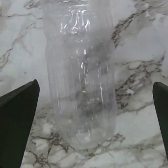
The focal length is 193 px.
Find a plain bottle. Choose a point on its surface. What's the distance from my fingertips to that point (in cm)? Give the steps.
Where the fingertips would meet: pixel (95, 86), depth ≈ 14.9 cm
Plain bottle: pixel (78, 54), depth ≈ 21.9 cm
Ahead = object depth - fingertip depth = 21.9 - 14.9 = 7.0 cm
Right of the fingertips ≈ -2.2 cm
Down from the fingertips ≈ -2.7 cm
Straight-line distance = √(ahead² + right² + down²) = √(7.0² + (-2.2)² + (-2.7)²) = 7.8 cm
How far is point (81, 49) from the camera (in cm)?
21.8
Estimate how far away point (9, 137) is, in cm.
10.3
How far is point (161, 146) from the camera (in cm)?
22.3
